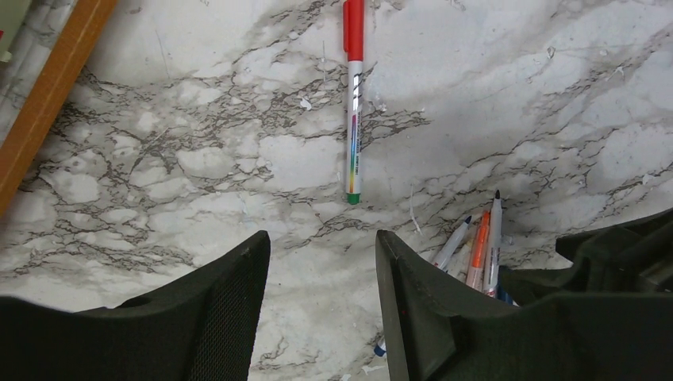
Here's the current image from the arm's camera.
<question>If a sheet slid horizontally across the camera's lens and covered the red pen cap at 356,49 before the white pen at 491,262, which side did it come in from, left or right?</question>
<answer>Left</answer>
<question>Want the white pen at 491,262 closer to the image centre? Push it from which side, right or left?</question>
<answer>Right</answer>
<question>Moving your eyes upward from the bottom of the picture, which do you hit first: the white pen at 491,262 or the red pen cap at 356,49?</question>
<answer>The white pen</answer>
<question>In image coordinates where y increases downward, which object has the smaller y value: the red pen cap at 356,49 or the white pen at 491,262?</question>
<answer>The red pen cap</answer>
